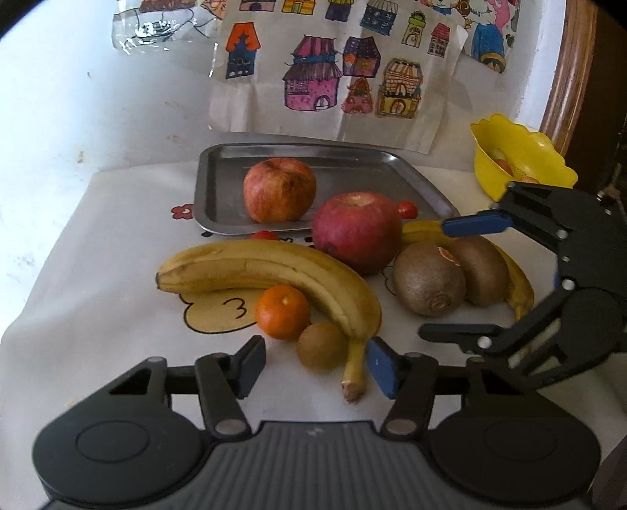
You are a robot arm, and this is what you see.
From where the picture was taken, point 121,256 is about 20.8 cm away.
From the viewpoint, point 426,243 is farther than point 272,350 by approximately 3.3 cm.
Judging by eye, point 204,89 is 30.6 cm from the camera.
From the viewpoint of this photo, point 218,210 is 27.4 cm away.
